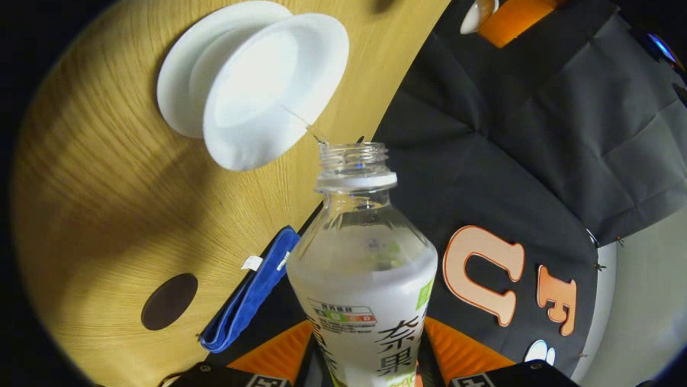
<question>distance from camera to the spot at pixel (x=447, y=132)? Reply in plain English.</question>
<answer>812 mm.</answer>
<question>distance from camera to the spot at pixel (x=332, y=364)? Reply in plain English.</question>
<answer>94 mm.</answer>
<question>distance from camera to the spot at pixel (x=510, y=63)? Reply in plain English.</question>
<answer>551 mm.</answer>
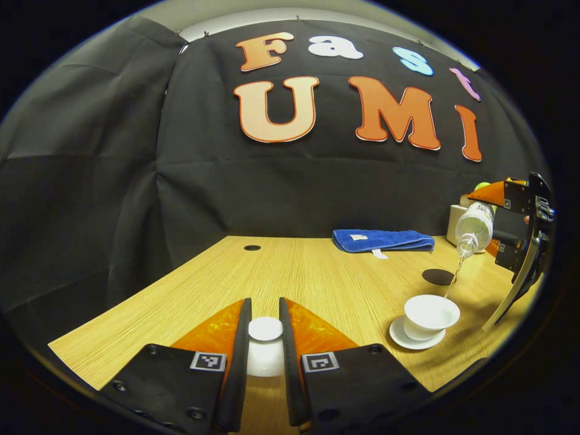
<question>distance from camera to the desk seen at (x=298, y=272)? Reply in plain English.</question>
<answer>445 mm.</answer>
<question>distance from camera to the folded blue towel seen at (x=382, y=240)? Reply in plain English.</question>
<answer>598 mm.</answer>
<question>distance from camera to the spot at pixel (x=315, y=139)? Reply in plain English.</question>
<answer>619 mm.</answer>
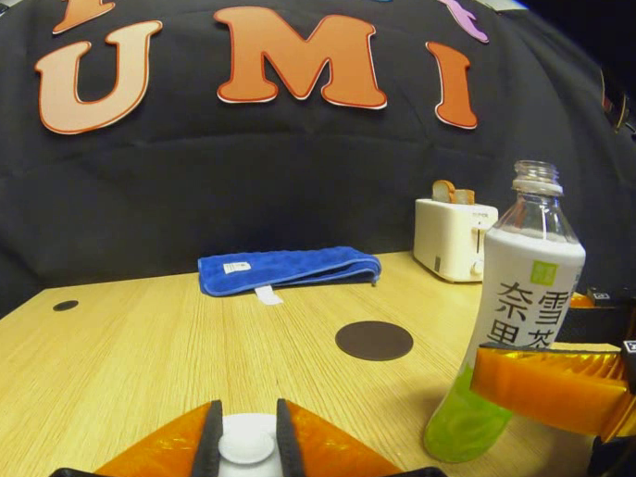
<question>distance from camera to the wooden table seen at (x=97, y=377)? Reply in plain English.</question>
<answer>219 mm.</answer>
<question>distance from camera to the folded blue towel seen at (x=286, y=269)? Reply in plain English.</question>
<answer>551 mm.</answer>
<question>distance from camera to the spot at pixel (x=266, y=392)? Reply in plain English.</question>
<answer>236 mm.</answer>
